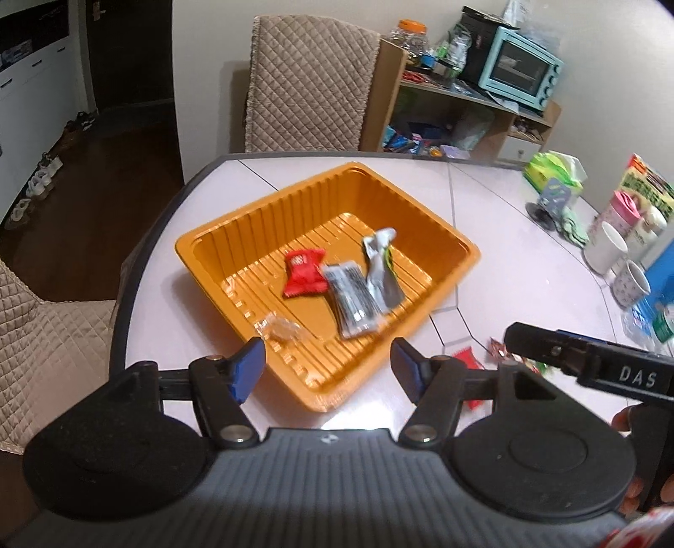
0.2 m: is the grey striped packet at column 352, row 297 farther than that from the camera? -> Yes
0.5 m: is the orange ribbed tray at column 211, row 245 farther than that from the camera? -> No
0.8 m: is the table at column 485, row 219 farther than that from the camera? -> No
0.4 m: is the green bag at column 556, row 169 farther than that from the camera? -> Yes
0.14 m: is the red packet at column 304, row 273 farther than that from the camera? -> Yes
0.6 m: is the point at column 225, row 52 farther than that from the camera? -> Yes
